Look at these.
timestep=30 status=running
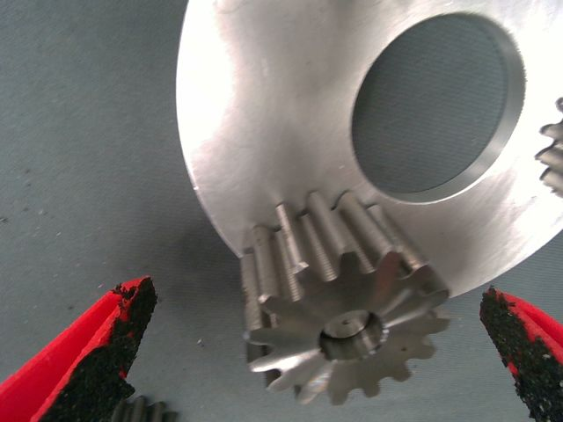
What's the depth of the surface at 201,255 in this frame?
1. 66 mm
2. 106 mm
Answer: 2. 106 mm
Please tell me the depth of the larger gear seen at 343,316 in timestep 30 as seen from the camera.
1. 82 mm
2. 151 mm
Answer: 1. 82 mm
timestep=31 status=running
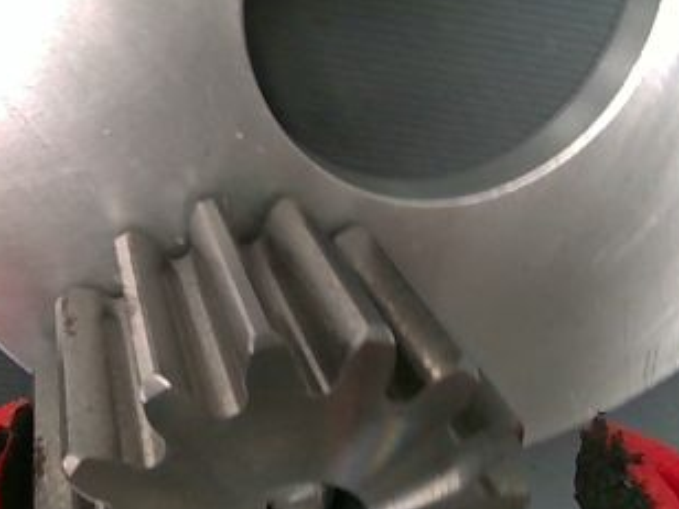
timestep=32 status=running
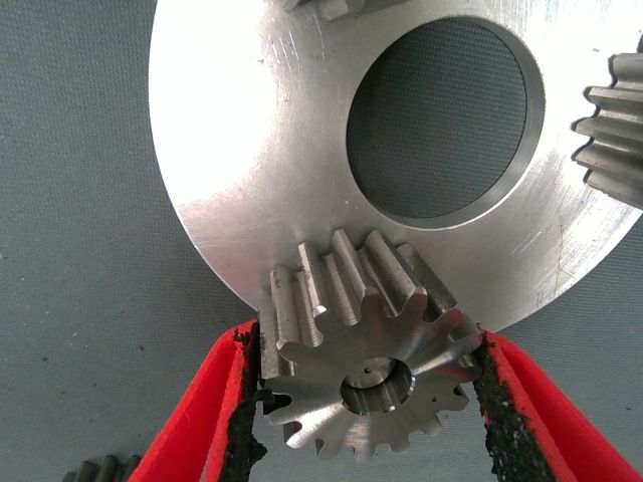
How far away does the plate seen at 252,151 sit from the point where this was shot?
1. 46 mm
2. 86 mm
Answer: 2. 86 mm
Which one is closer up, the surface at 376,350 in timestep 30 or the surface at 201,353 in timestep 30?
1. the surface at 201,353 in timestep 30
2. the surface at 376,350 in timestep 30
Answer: 2. the surface at 376,350 in timestep 30
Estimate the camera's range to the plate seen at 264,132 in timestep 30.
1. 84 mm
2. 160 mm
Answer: 1. 84 mm
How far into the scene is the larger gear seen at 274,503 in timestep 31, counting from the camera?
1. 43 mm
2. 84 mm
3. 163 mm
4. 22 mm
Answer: 2. 84 mm
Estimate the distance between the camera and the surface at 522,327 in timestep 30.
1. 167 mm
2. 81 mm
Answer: 2. 81 mm
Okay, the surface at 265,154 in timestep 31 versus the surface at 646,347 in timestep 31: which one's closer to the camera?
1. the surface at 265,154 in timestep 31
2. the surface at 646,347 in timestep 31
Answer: 1. the surface at 265,154 in timestep 31
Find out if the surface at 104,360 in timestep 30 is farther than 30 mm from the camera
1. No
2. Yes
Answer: 2. Yes
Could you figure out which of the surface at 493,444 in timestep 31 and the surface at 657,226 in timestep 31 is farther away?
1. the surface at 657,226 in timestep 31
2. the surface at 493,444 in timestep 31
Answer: 1. the surface at 657,226 in timestep 31
